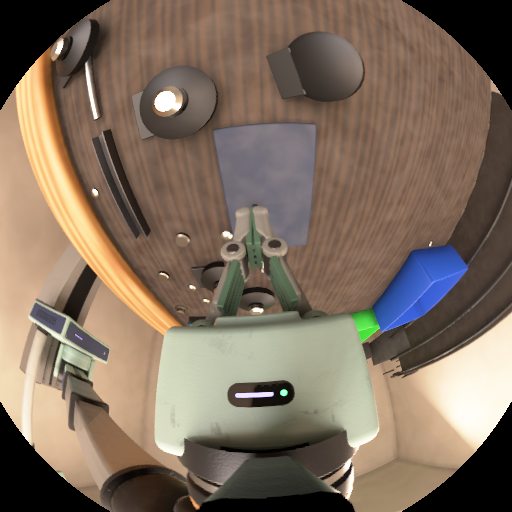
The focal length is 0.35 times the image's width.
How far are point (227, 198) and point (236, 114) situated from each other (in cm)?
13.6

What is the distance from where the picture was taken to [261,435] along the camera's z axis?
3.0 cm

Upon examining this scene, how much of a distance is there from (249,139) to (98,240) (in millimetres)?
359

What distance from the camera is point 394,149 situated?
211mm

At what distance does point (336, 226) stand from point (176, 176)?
317 mm

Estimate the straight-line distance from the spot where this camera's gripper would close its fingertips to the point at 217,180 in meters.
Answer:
0.173

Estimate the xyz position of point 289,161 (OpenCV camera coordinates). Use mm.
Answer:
(50, -142, 238)

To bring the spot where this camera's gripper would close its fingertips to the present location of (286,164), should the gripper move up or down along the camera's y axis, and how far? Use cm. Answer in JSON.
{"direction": "up", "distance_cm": 11.8}

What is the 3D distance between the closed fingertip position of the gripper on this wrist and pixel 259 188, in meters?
0.160

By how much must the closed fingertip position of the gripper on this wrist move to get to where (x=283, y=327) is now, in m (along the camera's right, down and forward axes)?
(0.011, 0.044, -0.080)

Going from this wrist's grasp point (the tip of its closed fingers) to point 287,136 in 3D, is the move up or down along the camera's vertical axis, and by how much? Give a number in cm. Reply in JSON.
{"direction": "up", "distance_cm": 14.9}

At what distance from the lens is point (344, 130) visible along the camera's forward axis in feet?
0.664

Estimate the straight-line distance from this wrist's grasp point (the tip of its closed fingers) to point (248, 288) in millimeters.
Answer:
349

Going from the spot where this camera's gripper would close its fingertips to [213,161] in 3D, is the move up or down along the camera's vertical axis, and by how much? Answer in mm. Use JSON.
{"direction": "up", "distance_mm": 123}

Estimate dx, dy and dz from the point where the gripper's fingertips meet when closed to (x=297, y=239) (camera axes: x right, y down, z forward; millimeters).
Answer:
(86, -13, 215)

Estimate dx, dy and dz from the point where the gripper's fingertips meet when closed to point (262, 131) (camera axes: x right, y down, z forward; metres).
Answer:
(0.011, -0.152, 0.069)

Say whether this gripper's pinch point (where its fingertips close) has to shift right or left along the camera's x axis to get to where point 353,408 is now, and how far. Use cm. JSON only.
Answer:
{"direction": "right", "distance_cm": 3.0}

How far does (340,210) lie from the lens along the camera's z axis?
12.26 inches

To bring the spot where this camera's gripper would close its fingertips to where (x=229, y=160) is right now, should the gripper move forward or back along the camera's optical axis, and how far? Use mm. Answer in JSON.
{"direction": "forward", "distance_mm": 98}

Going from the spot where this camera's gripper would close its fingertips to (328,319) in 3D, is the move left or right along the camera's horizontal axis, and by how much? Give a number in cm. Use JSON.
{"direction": "right", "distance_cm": 2.7}
